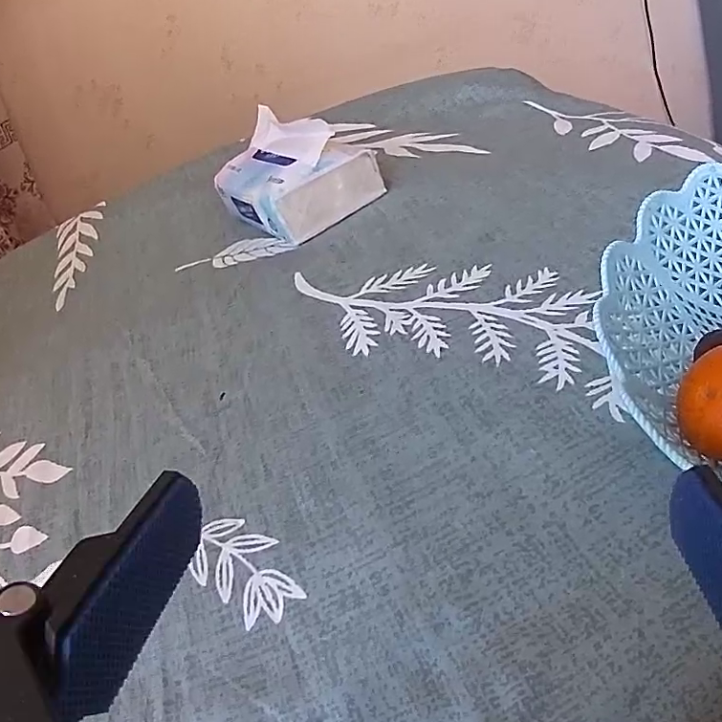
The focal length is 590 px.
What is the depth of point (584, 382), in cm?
25.2
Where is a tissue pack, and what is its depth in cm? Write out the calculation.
Pixel: (295, 182)
Edge pixels: (268, 232), (333, 132)
Apparent size = sqrt((333 - 268)**2 + (232 - 132)**2) = 119 px
Real size ~ 8.8 cm
Depth = focal length * real size / apparent size = 590 * 8.8 / 119 = 43.6 cm
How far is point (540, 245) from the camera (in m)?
0.351
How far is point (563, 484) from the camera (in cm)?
21.2
